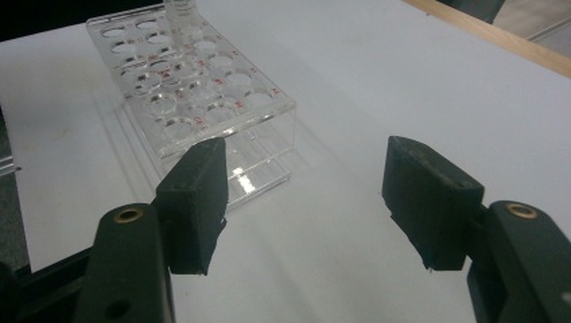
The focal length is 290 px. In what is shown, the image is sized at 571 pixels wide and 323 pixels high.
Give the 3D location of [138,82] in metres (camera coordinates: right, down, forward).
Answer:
(-0.088, -0.048, 0.175)

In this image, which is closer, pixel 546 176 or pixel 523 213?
pixel 523 213

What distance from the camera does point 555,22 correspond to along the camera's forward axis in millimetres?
1960

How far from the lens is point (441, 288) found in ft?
0.558

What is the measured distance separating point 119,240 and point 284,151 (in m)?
0.175

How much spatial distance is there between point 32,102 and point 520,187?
412mm

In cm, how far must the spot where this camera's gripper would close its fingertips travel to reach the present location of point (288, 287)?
8.5

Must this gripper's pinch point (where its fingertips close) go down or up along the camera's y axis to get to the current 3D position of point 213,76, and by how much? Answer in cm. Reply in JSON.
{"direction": "up", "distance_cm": 6.1}

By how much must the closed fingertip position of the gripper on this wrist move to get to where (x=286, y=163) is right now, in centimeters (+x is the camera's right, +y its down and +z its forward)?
(-0.8, -0.7, 11.2)

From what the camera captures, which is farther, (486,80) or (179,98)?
(486,80)

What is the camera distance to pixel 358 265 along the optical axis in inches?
6.97

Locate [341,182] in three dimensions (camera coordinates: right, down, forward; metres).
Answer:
(0.042, 0.015, 0.216)

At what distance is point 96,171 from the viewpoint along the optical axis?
0.708 ft

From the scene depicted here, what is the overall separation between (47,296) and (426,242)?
0.093 metres

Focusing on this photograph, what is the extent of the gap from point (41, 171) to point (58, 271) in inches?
7.82

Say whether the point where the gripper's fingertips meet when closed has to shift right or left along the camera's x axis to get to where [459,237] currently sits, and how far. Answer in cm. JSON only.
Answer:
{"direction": "right", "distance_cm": 3.7}

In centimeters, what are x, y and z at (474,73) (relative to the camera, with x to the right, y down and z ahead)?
(20.6, -9.6, 31.4)

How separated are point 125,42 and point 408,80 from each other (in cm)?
25.8

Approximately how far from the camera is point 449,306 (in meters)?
0.164

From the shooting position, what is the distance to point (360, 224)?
195mm

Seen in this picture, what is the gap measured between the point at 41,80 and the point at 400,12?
432 millimetres

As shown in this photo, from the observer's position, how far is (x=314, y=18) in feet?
1.249

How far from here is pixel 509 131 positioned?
25.8 centimetres

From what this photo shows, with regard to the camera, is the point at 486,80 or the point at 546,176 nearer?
the point at 546,176

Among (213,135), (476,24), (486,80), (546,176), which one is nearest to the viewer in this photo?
(213,135)

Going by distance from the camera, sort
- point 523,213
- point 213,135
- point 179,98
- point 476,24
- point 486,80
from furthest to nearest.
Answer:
1. point 476,24
2. point 486,80
3. point 179,98
4. point 213,135
5. point 523,213

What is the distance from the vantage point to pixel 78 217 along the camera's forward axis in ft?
0.630
